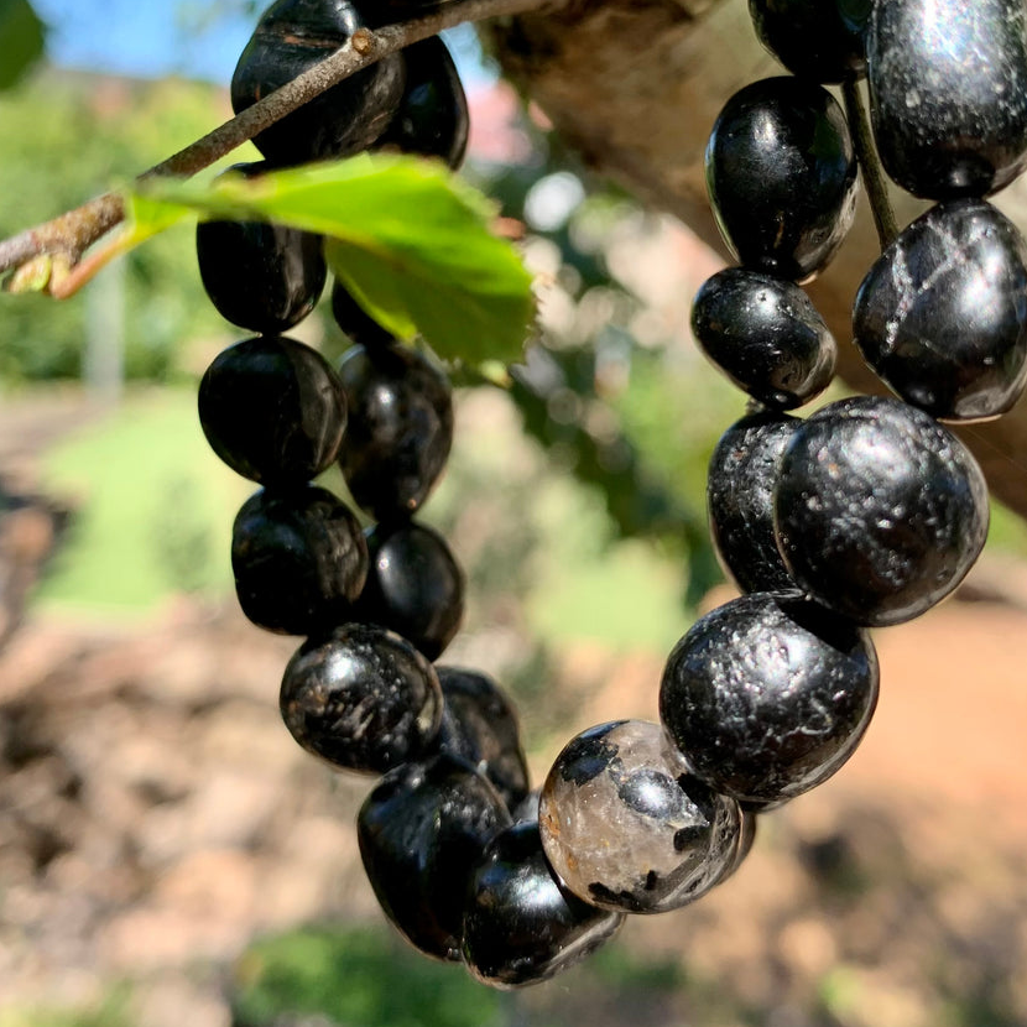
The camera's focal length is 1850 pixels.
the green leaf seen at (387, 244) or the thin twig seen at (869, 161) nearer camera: the green leaf
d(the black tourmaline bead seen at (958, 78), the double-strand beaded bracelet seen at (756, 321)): 0.025 m
